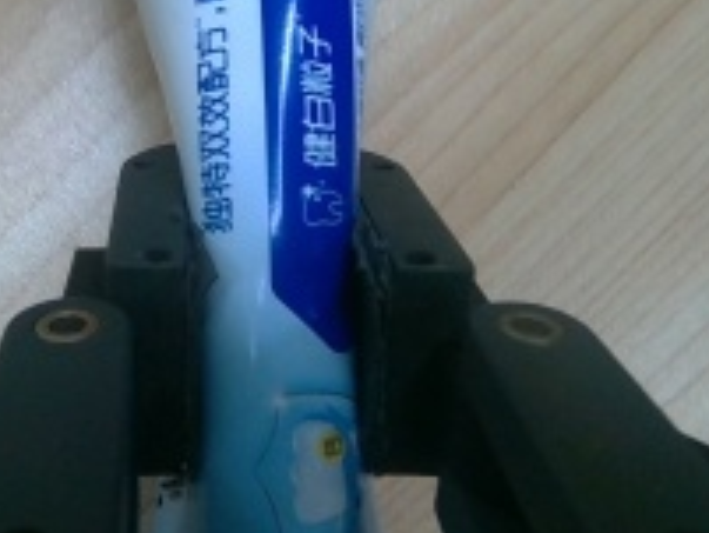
Prompt: Where in the image can you see the tube? Answer in JSON.
Response: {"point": [280, 65]}

Prompt: What's the distance between the surface at column 142, row 361 and the surface at column 372, row 382 (millimeters)? Answer in JSON.
Response: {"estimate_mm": 25}

Prompt: Please report the distance between the lens and the surface at column 15, row 146. Use millimeters. Answer in JSON.
Response: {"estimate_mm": 115}

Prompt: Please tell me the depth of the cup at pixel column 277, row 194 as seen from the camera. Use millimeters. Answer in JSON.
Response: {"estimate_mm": null}

